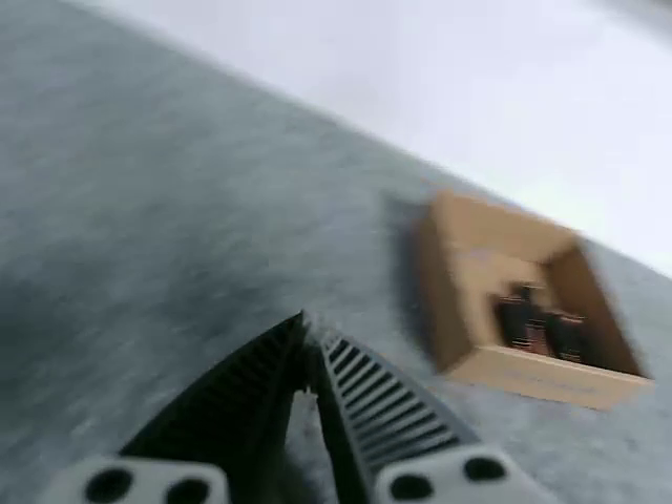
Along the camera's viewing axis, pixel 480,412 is 13 inches out.
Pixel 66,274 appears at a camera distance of 11 inches.
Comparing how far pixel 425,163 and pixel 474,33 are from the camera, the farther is pixel 425,163.
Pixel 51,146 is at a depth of 13 inches.
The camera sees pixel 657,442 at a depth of 14 inches.
